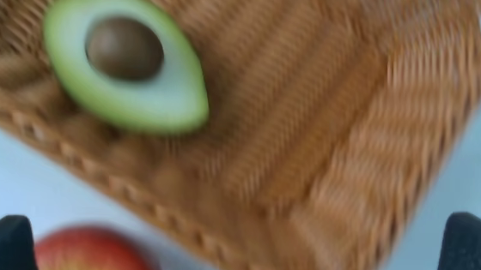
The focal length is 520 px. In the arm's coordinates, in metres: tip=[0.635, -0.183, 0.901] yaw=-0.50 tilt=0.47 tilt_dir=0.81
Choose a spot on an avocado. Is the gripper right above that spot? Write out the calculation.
Avocado: at (124, 61)
Spot straight below the gripper: (188, 175)
Error right in the image ≈ -0.031 m
Error up in the image ≈ 0.057 m
Image right, in the arm's axes = (cos(yaw), sin(yaw)) = (cos(-0.50), sin(-0.50)) = (0.878, -0.479)
Image up, in the arm's axes = (-sin(yaw), cos(yaw)) = (0.479, 0.878)
Move = error right × image right + error up × image up = -0.031 × (0.878, -0.479) + 0.057 × (0.479, 0.878) = (0.000, 0.065) m
Goal = tip + move = (0.635, -0.183) + (0.000, 0.065) = (0.635, -0.118) m
Distance to move = √(0.000² + 0.065²) = 0.065 m
Lined up (within 0.02 m)? 0.065 ≥ 0.02, so no
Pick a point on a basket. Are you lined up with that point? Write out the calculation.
Basket: at (344, 45)
Spot straight below the gripper: (188, 175)
Error right in the image ≈ 0.095 m
Error up in the image ≈ 0.075 m
Image right, in the arm's axes = (cos(yaw), sin(yaw)) = (cos(-0.50), sin(-0.50)) = (0.878, -0.479)
Image up, in the arm's axes = (-sin(yaw), cos(yaw)) = (0.479, 0.878)
Move = error right × image right + error up × image up = 0.095 × (0.878, -0.479) + 0.075 × (0.479, 0.878) = (0.119, 0.020) m
Goal = tip + move = (0.635, -0.183) + (0.119, 0.020) = (0.754, -0.163) m
Distance to move = √(0.119² + 0.020²) = 0.121 m
Lined up (within 0.02 m)? 0.121 ≥ 0.02, so no
